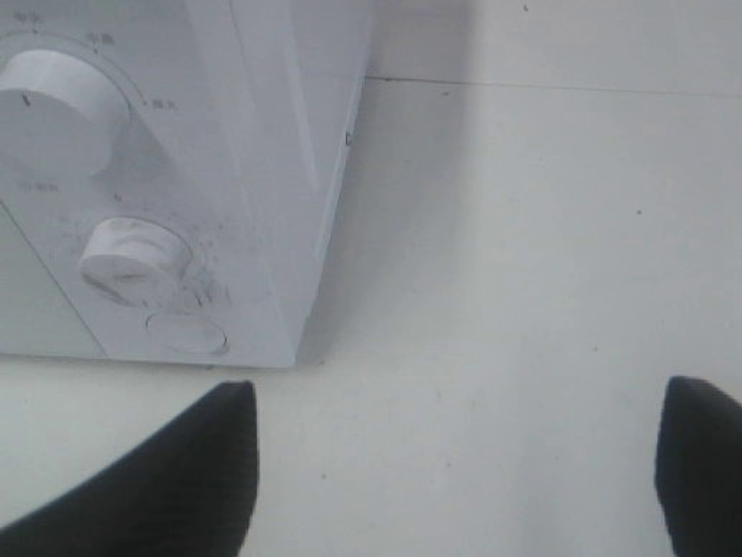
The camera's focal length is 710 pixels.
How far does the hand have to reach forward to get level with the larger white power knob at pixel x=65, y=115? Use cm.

11.2 cm along the approach axis.

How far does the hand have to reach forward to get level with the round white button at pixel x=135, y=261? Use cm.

14.7 cm along the approach axis.

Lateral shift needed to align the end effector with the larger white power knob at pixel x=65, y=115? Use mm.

113 mm to the left or so.

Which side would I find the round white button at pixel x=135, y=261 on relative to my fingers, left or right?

Easy: left.

